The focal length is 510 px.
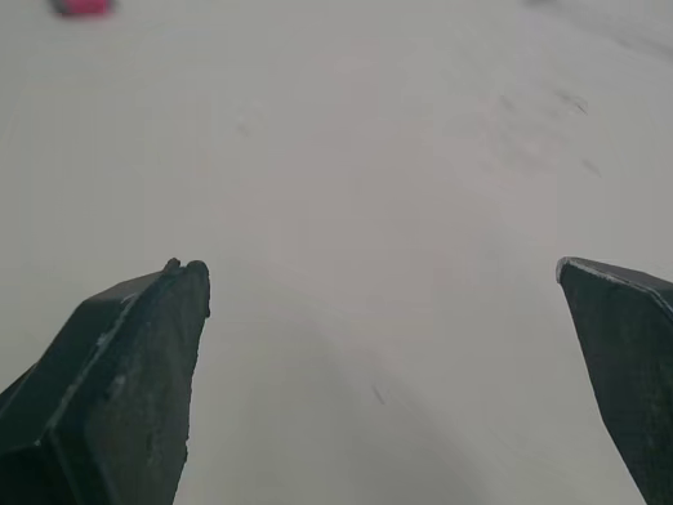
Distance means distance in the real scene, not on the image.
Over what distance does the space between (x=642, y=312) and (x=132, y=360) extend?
2.74 inches

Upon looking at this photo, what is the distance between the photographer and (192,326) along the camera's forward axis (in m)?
0.09

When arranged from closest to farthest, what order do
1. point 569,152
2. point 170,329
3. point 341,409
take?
point 170,329 → point 341,409 → point 569,152

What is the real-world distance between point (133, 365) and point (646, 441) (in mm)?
71

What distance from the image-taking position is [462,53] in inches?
10.04

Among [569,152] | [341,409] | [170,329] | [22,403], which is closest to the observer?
[22,403]

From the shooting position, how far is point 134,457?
0.06 meters

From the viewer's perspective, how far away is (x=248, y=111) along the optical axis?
0.622 ft

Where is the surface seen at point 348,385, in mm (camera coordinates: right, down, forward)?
(3, 33, 126)

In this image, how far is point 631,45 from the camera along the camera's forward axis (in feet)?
1.00

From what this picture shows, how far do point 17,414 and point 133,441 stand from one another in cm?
1.3

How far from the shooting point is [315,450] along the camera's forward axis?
0.368 feet

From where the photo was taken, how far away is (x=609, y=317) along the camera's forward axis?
0.08m

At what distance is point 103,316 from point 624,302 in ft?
0.24

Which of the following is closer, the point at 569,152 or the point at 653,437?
the point at 653,437

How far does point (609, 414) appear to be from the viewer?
0.267ft

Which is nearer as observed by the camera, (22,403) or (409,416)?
(22,403)

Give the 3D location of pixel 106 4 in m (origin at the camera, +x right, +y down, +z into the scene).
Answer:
(-0.097, -0.105, 0.214)

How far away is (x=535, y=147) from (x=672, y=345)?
16.6cm

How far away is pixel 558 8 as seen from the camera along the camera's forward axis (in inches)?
12.62

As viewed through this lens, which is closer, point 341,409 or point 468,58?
point 341,409

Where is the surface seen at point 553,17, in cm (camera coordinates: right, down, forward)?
(13.7, -14.8, 30.9)

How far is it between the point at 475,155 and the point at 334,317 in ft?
0.34
